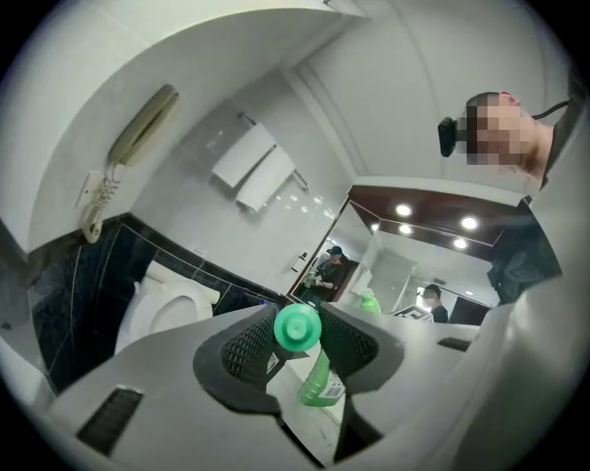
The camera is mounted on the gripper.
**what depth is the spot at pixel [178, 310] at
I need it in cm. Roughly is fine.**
50

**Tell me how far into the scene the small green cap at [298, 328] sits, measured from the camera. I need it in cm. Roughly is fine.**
9

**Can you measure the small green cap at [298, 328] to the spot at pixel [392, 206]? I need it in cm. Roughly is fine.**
129

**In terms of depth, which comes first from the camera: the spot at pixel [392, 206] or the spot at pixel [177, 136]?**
spot at pixel [177, 136]

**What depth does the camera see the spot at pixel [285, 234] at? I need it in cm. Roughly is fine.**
100

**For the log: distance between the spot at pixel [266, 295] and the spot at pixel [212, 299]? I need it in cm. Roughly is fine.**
41

